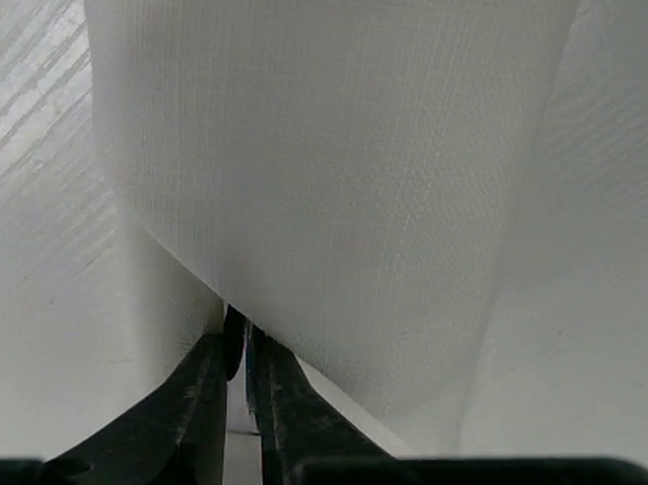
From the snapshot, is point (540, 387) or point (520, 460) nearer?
point (520, 460)

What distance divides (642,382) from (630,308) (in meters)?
0.030

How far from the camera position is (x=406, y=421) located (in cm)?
17.3

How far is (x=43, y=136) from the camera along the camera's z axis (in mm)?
132

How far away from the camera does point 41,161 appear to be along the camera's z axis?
13.5 cm

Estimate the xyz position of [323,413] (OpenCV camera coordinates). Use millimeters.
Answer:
(0, 26, 93)

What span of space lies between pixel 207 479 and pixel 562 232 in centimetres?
11.0

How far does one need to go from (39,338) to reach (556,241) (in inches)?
5.44

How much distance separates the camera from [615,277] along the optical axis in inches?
6.50

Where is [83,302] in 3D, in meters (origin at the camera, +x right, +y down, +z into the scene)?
(-0.063, 0.016, 0.155)

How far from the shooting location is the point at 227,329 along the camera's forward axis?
14.1cm

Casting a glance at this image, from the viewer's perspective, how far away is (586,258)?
6.35 inches

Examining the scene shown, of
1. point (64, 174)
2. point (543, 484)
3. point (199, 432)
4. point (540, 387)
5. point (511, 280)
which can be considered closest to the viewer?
point (543, 484)

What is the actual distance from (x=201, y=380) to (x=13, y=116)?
7.3 centimetres

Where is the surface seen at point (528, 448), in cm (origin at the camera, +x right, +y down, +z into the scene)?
(6.5, 6.6, 19.8)

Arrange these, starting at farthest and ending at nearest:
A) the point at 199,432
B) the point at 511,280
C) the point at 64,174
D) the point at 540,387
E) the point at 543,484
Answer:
the point at 540,387
the point at 511,280
the point at 64,174
the point at 199,432
the point at 543,484

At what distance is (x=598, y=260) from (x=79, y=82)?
13.2 centimetres

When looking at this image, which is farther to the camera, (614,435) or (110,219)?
(614,435)

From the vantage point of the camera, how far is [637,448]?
0.662ft

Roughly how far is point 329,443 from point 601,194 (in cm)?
10.4

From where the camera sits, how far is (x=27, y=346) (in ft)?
0.529

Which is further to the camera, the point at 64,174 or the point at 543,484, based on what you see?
the point at 64,174

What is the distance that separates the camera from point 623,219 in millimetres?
156
